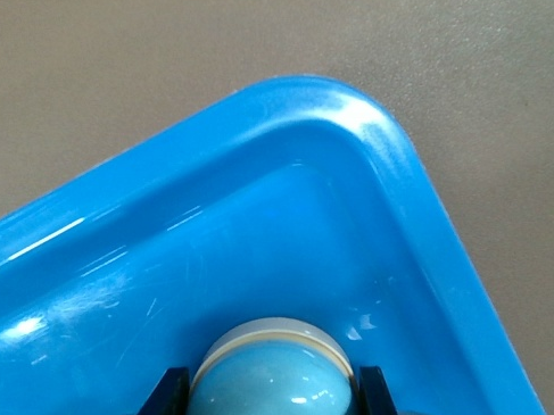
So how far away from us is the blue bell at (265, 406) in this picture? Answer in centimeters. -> 12.4
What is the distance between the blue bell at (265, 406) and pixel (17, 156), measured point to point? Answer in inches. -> 4.8
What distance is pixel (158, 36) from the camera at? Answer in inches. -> 6.3
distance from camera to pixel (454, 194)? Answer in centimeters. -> 15.9
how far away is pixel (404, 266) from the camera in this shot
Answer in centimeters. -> 13.9
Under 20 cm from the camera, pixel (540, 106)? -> Yes
